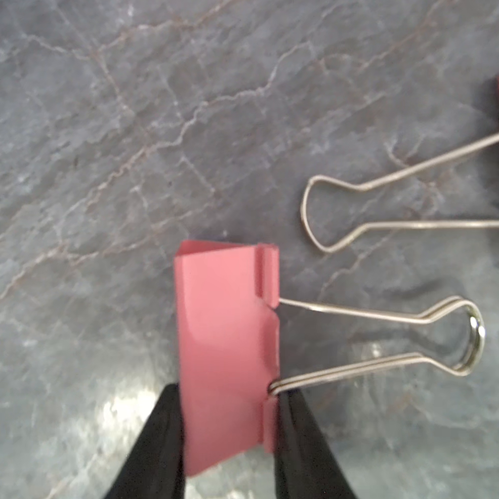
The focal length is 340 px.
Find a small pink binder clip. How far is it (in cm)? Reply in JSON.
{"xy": [229, 296], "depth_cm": 8.5}
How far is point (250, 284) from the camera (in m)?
0.086
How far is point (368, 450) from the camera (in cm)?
9.9
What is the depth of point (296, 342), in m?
0.097
